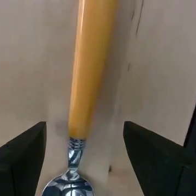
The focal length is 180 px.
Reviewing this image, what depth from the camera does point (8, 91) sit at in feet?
0.344

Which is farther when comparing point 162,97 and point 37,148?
point 162,97

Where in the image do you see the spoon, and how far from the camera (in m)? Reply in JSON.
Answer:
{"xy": [86, 93], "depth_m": 0.110}

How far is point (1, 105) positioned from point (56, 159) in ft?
0.187

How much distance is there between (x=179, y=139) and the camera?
14.4 cm

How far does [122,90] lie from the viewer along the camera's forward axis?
12.0 cm

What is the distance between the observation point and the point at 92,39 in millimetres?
99

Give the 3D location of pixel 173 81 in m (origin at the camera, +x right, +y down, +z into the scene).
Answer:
(0.049, -0.011, 0.124)

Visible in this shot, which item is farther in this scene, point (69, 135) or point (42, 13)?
point (69, 135)

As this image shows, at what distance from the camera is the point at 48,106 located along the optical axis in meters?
0.114

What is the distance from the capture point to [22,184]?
0.062 m

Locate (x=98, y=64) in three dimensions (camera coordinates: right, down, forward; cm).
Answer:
(0.0, -2.0, 10.5)

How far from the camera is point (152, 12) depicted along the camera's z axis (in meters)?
0.105

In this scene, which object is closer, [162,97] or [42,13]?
[42,13]

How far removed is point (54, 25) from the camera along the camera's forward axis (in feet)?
0.318

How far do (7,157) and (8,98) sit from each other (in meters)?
0.059

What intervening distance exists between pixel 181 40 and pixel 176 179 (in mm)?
83

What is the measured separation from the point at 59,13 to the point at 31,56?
2.9 cm
